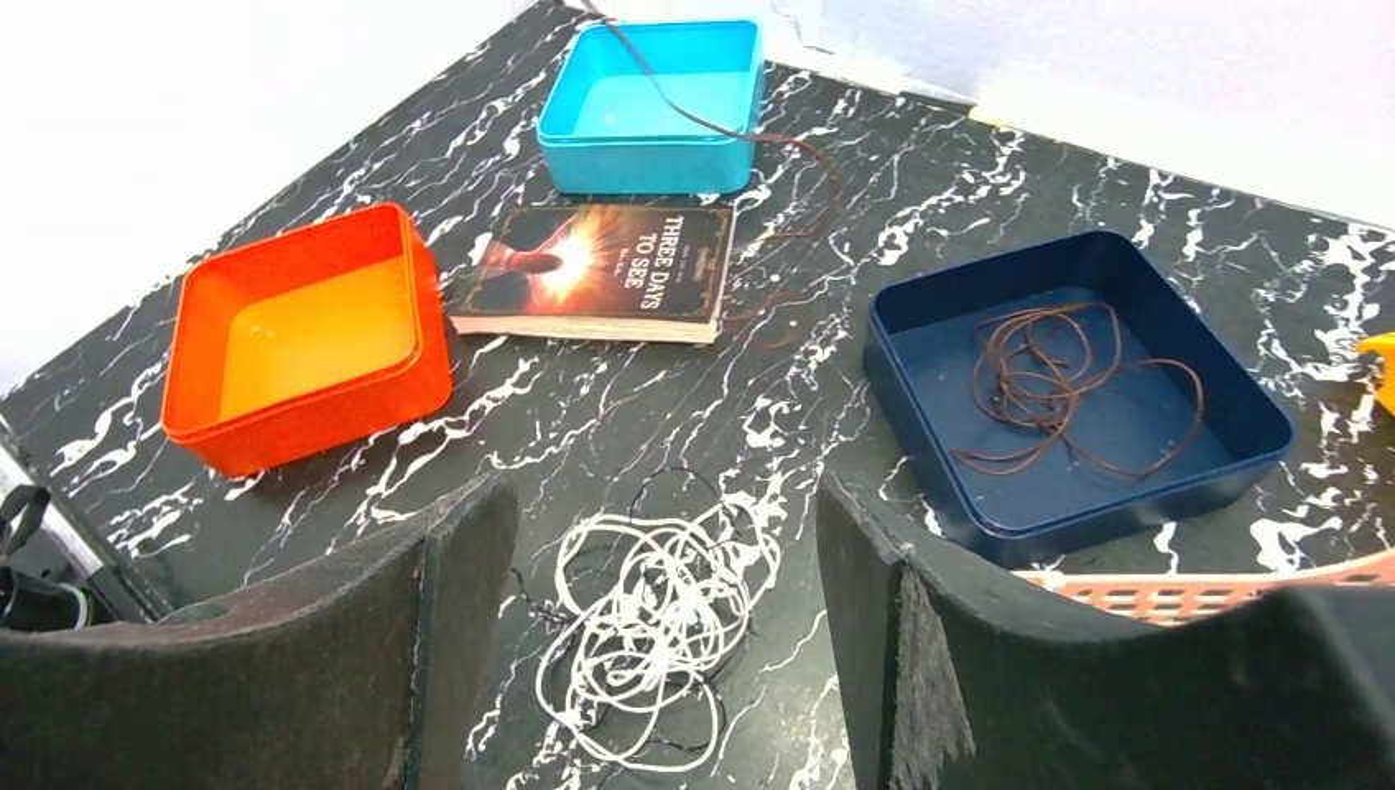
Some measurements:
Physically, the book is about 21.3 cm in length.
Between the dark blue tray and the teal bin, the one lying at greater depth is the teal bin.
